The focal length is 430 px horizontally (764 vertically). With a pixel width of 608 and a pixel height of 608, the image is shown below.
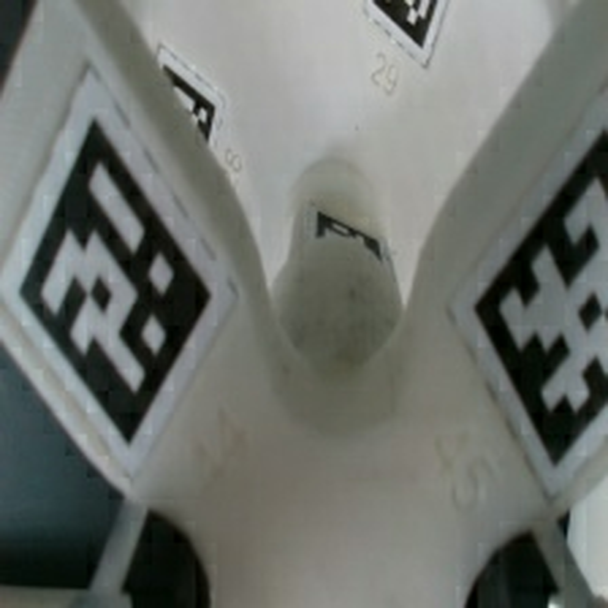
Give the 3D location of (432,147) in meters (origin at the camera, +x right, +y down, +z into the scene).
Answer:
(0.046, -0.031, 0.157)

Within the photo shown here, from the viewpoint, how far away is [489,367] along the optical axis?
6.0 cm

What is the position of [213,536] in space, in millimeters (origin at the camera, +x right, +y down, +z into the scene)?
(-15, 21, 68)

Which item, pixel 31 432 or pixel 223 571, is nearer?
pixel 223 571

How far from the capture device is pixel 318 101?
158mm

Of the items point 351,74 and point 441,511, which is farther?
point 351,74

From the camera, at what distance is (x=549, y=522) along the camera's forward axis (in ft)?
0.22

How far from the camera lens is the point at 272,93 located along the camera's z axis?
15.6cm

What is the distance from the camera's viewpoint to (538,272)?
0.186 feet

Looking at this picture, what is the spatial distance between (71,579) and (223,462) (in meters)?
0.19

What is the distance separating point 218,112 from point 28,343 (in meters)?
0.10

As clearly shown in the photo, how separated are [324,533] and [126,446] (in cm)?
3.1

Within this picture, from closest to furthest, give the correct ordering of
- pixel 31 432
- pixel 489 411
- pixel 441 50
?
pixel 489 411, pixel 441 50, pixel 31 432

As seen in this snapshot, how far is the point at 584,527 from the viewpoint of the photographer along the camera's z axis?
17.3cm

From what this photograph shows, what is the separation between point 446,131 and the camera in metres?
0.16

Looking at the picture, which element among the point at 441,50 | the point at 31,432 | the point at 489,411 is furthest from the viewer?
the point at 31,432

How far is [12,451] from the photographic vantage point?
0.20 m

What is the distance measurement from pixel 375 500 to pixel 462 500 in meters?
0.01

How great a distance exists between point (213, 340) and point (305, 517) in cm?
2.2

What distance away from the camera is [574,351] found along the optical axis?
0.06 meters

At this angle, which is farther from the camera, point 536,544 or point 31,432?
point 31,432

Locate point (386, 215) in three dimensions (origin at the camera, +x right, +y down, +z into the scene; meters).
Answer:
(0.030, -0.018, 0.162)

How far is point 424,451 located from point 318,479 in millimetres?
16
